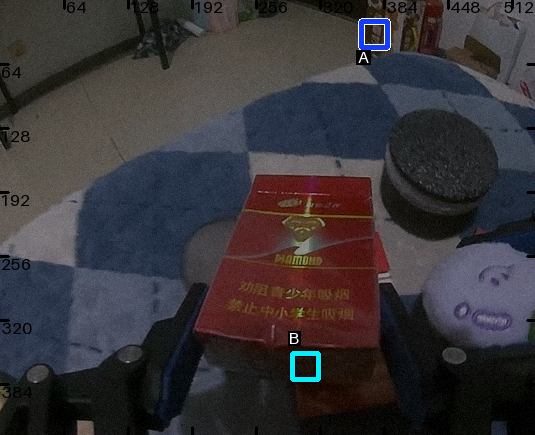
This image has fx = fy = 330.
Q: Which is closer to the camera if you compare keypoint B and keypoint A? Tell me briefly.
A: Keypoint B is closer.
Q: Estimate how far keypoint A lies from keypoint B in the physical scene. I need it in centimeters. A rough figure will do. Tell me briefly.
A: I get 142 centimeters.
